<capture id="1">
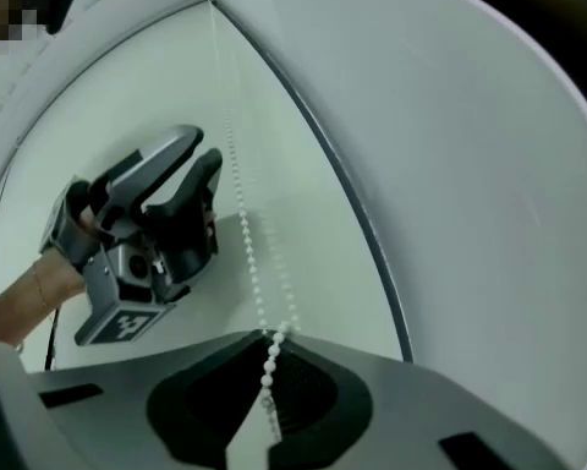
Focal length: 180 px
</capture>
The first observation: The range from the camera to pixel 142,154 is 100mm.
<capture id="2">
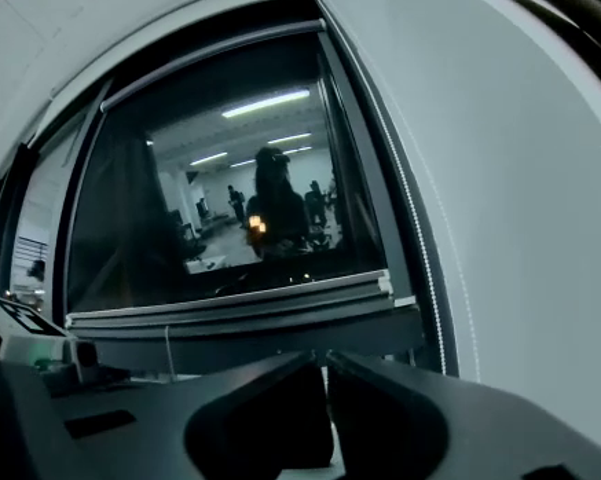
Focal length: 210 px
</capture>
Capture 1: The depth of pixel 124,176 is 93mm.
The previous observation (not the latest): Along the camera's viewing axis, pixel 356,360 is 71mm out.
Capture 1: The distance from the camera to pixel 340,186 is 289mm.
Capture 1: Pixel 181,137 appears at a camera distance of 106mm.
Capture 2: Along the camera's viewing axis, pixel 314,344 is 296mm out.
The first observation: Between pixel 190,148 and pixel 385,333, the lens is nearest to pixel 190,148.
